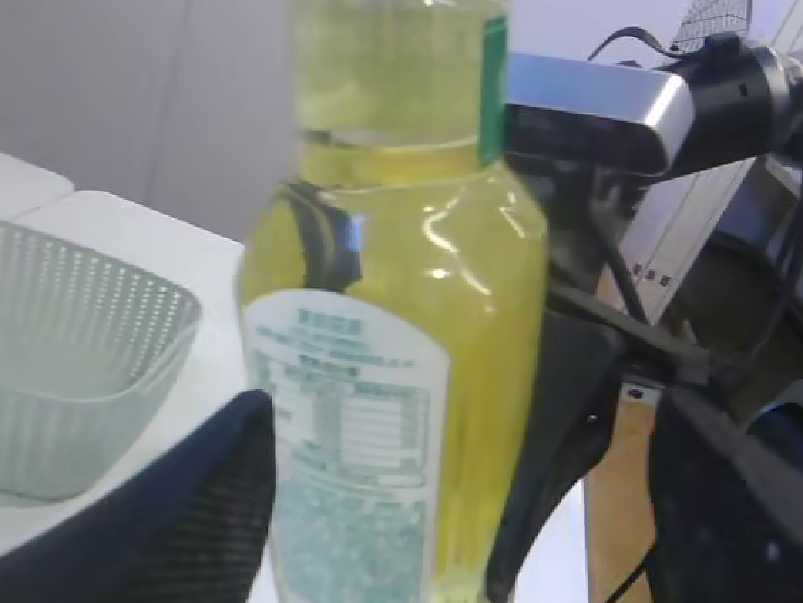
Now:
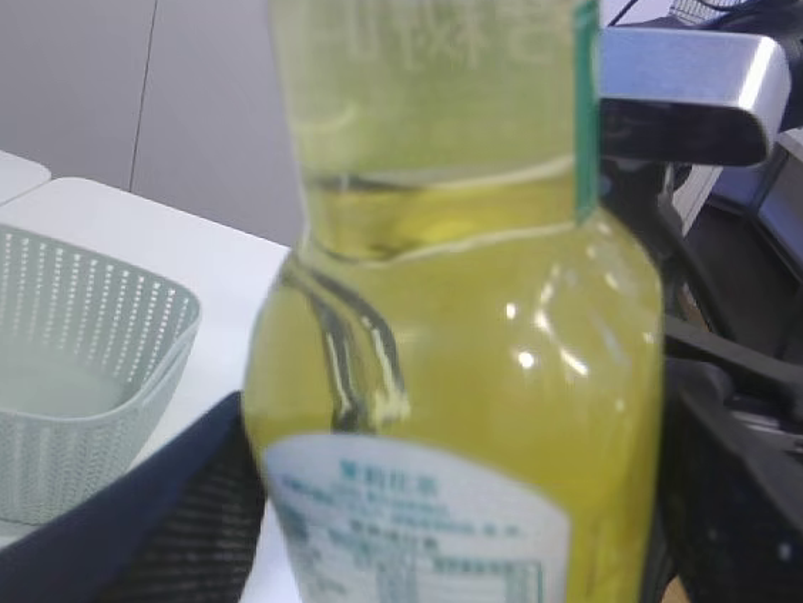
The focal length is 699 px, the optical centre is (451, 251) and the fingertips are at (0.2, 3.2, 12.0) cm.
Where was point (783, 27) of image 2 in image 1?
[724, 73]
